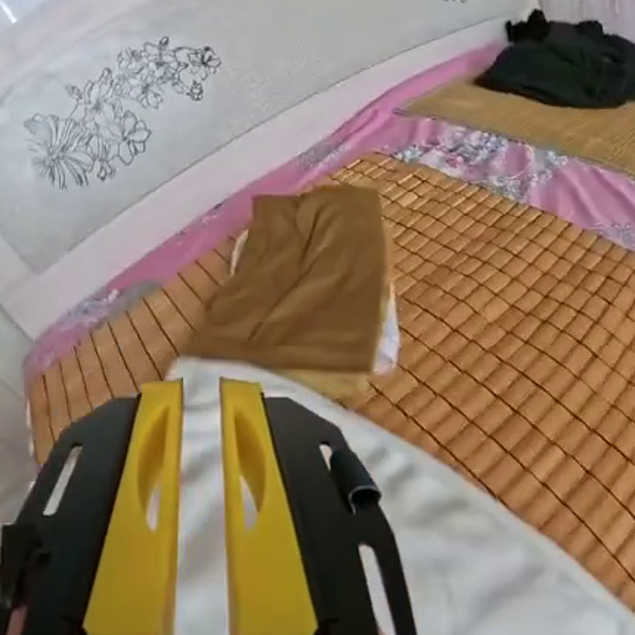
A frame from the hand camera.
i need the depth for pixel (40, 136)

68 cm

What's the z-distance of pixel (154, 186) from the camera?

85 cm

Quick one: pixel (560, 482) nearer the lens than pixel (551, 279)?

yes

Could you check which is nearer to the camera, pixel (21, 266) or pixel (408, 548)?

pixel (408, 548)

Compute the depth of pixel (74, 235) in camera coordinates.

79 cm

